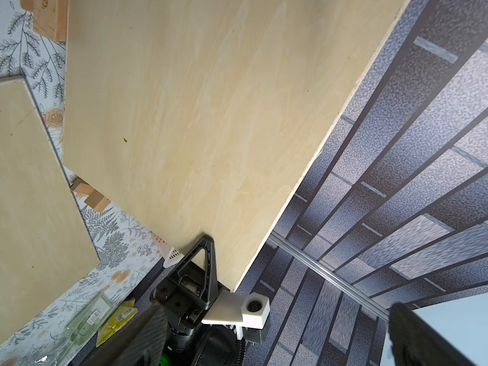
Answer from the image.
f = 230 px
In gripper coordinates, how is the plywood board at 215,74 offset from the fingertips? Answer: 5.4 cm to the left / 7.6 cm up / 16.9 cm forward.
